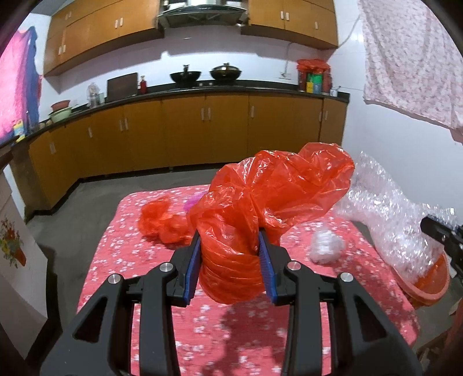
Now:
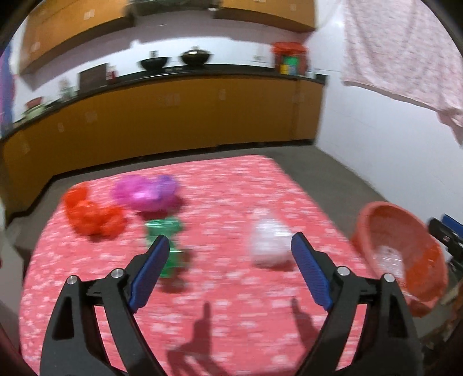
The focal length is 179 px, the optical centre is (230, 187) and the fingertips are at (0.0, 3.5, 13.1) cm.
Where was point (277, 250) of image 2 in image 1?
[334, 251]
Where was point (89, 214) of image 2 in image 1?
[175, 225]
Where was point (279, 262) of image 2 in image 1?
[332, 260]
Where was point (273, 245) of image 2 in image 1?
[331, 248]
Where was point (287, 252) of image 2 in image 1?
[340, 253]
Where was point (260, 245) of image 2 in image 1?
[323, 248]
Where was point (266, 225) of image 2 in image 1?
[325, 234]
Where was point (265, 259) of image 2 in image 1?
[324, 258]
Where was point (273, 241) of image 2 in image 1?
[331, 245]
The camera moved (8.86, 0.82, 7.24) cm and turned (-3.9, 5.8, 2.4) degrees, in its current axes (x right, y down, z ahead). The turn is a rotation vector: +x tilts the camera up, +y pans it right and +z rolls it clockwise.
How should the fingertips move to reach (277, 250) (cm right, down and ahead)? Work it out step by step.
Same point in image 1: (334, 251)
Lens distortion: too large to triangulate
Depth by eye: about 17.8 cm
Right of the camera: about 5.0 cm
Down from the camera: about 6.6 cm
From the fingertips = (right, down, depth) - fingertips = (5.0, 6.6, 17.8) - (0.0, 3.5, 13.1) = (5.0, 3.1, 4.7) cm
Between the fingers? no
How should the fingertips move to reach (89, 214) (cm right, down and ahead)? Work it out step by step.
Same point in image 1: (175, 225)
Lens distortion: too large to triangulate
Depth by eye: about 19.8 cm
Right of the camera: about -20.7 cm
Down from the camera: about 3.9 cm
From the fingertips = (right, down, depth) - fingertips = (-20.7, 3.9, 19.8) - (0.0, 3.5, 13.1) = (-20.7, 0.4, 6.7) cm
Between the fingers? no
